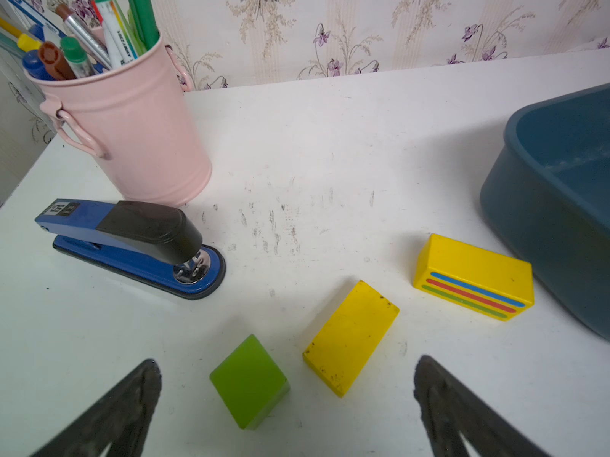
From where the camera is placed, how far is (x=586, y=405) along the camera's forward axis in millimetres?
150

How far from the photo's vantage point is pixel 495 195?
0.195 meters

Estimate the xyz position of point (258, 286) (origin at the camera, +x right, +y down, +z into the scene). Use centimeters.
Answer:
(-3.5, 4.0, 19.1)

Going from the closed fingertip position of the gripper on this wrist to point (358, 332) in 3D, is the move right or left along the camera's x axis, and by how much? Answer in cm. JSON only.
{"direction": "right", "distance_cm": 3.8}

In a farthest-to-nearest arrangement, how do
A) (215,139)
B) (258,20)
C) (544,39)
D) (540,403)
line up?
(544,39) > (258,20) > (215,139) > (540,403)

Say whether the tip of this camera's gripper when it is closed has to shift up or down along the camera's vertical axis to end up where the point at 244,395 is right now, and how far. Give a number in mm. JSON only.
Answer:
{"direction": "down", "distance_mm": 28}

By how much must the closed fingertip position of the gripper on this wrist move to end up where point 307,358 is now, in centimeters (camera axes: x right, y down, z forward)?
(0.7, 2.2, 5.5)

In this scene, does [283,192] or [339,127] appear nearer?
[283,192]

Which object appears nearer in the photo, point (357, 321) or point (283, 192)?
point (357, 321)

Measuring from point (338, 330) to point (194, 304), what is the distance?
10.4 cm

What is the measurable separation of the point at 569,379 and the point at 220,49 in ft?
1.531

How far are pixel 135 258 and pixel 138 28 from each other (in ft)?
0.492

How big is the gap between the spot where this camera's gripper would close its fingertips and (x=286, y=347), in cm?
7.4

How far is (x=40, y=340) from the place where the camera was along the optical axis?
0.553ft

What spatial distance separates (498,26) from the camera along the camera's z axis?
388mm

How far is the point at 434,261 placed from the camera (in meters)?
0.169

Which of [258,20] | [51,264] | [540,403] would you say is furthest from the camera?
[258,20]

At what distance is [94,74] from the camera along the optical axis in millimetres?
151

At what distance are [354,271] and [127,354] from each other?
16.5 centimetres

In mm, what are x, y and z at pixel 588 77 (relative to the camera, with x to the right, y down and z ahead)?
(357, -179, 346)

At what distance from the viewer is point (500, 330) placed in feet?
0.564

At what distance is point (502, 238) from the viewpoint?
208 mm

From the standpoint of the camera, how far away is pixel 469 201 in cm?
23.2

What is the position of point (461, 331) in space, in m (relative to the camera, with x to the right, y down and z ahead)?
(0.099, 0.061, 0.172)

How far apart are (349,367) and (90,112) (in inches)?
8.52

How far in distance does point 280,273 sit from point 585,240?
17.6 centimetres

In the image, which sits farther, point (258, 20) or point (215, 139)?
point (258, 20)
